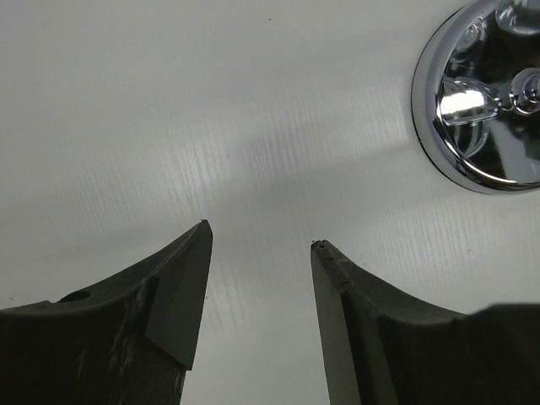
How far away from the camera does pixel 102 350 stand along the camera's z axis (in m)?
0.06

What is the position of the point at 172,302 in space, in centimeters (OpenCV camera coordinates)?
(-3.0, 2.9, 9.9)

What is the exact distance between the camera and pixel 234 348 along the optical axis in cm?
25.6

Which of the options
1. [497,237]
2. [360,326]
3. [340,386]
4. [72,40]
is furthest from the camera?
[497,237]

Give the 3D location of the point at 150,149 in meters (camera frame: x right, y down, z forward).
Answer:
(-0.086, -0.040, 0.233)

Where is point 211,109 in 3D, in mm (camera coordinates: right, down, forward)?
(-43, -69, 233)

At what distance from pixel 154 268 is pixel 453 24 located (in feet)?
0.80

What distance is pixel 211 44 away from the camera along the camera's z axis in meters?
0.23

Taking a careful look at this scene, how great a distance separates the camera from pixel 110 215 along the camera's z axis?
0.24 metres

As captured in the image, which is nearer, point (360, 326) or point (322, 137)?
point (360, 326)

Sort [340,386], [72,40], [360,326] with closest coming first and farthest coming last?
[360,326], [340,386], [72,40]

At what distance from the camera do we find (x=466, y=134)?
230mm

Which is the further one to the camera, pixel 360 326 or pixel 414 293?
pixel 414 293

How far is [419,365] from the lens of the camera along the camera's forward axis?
0.05 meters

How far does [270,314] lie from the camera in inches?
10.03

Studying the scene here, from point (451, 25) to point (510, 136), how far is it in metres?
0.09

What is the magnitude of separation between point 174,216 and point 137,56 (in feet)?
0.37

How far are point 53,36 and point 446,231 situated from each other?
31.6 centimetres

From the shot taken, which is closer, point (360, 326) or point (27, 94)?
point (360, 326)

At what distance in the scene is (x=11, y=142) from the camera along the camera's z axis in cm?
22.6

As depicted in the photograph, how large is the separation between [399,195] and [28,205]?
0.27m

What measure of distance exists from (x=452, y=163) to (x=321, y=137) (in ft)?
0.32

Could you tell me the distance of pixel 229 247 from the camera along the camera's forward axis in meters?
0.25
